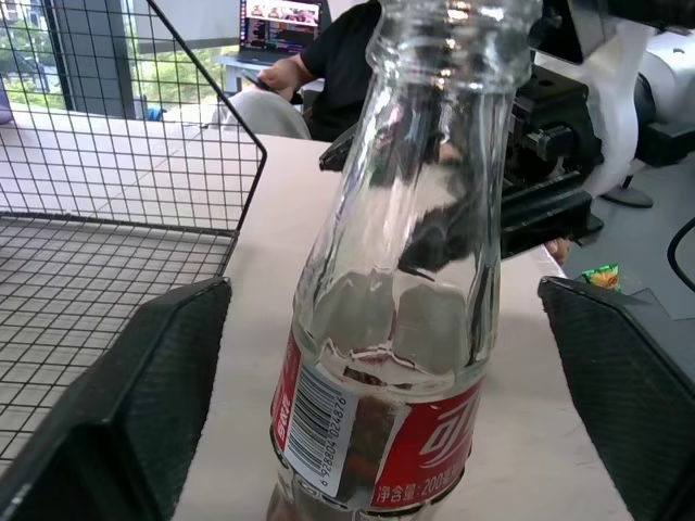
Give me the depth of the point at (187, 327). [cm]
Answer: That's 7.5 cm.
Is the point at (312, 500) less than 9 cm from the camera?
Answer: no
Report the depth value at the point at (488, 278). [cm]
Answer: Its depth is about 9.9 cm.
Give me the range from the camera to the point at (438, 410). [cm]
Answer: About 9.8 cm from the camera.
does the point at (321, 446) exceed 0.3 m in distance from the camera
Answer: no
